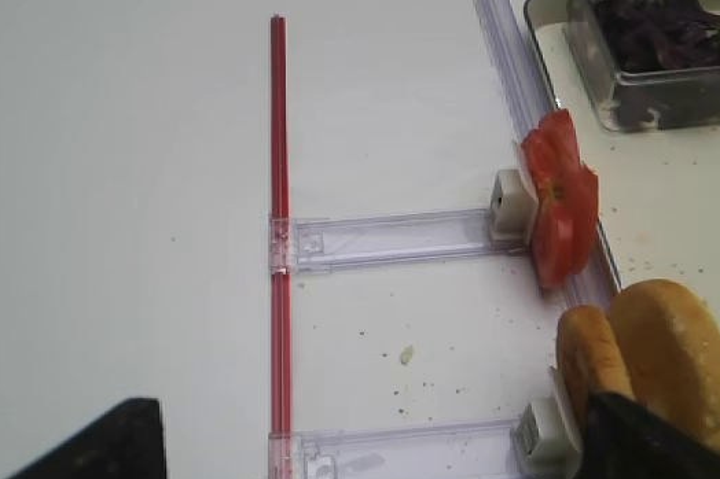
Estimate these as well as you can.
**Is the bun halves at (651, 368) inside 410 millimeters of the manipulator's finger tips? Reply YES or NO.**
YES

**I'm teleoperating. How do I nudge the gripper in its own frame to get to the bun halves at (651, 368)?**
right by 118 millimeters; down by 64 millimeters; forward by 146 millimeters

